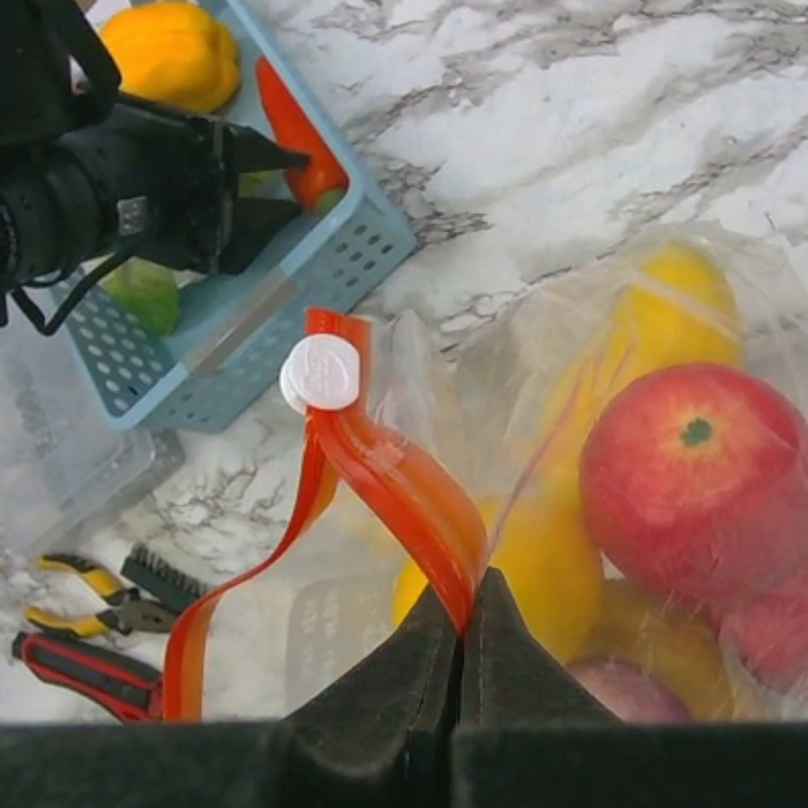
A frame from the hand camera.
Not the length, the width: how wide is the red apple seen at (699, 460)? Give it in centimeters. roughly 7.9 centimeters
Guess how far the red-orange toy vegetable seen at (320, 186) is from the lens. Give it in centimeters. roughly 47.3 centimeters
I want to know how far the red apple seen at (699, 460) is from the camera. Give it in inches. roughly 9.6 inches
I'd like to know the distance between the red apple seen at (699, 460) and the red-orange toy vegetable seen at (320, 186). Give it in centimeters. roughly 33.0 centimeters
